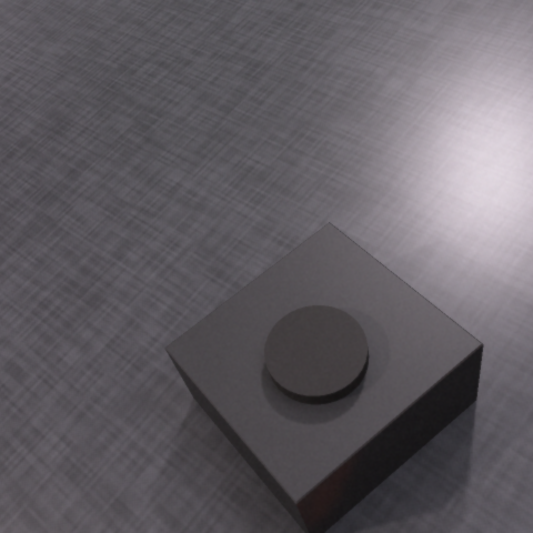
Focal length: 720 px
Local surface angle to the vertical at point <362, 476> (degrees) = 0
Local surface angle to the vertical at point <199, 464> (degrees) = 90
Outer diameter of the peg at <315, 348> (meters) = 0.035
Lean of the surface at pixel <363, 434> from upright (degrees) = 89
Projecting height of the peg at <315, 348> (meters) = 0.007
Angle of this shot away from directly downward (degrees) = 37
